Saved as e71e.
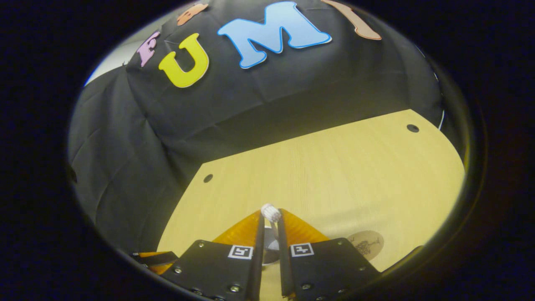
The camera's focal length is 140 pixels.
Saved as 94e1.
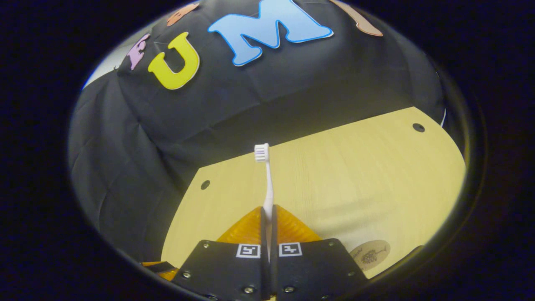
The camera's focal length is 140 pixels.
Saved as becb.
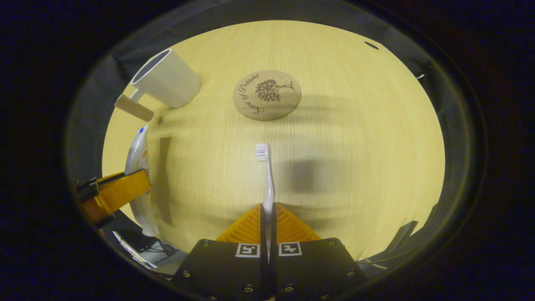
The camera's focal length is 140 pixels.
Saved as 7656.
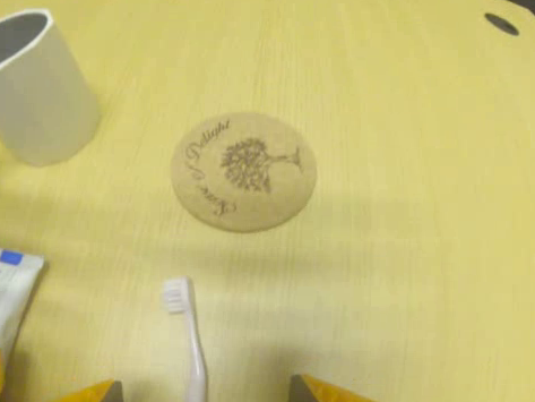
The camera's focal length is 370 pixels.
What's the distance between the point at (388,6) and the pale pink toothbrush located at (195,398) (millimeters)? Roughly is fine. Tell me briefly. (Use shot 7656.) Estimated: 500 millimeters.
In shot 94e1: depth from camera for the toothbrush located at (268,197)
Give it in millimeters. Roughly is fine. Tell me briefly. Somewhere near 160 millimeters.
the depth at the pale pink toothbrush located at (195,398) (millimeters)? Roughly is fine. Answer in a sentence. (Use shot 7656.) The depth is 175 millimeters.
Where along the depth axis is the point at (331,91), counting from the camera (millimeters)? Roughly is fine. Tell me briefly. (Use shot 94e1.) Looks like 328 millimeters.
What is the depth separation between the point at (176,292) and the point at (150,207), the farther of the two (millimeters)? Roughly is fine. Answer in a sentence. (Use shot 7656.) My estimate is 32 millimeters.
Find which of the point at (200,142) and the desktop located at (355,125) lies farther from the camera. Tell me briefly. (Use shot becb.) The point at (200,142).
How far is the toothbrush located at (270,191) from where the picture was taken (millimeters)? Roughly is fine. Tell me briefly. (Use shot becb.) 162 millimeters or so.
